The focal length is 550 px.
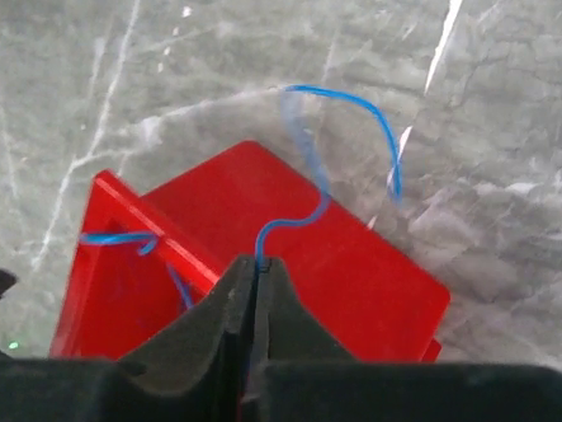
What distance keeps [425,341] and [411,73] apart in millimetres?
89

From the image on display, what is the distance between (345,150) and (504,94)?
0.060 meters

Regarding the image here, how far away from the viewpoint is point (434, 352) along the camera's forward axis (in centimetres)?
21.5

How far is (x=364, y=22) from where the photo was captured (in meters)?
0.184

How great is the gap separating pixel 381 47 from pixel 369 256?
74 mm

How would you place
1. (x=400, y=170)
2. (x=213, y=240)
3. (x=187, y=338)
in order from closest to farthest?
(x=187, y=338) < (x=213, y=240) < (x=400, y=170)

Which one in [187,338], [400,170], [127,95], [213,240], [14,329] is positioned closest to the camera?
[187,338]

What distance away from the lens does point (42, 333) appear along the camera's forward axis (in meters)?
0.395

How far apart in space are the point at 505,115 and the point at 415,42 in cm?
3.7

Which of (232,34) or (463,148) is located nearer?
(463,148)

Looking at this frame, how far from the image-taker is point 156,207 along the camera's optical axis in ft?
0.541

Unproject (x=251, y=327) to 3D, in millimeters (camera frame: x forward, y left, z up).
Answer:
(96, 5, -20)

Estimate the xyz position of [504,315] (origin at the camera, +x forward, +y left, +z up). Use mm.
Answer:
(202, -82, -38)

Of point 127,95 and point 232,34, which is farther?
point 127,95

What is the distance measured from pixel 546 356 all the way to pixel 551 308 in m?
0.021

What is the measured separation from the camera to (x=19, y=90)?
29.5 cm

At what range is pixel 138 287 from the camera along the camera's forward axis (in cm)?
21.9

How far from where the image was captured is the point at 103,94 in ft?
0.862

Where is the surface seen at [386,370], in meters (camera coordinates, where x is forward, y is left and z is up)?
(0.033, -0.006, -0.010)

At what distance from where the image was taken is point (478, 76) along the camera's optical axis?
0.172 metres

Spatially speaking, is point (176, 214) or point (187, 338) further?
point (176, 214)

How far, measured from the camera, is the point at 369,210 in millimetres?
213

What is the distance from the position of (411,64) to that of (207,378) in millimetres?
144
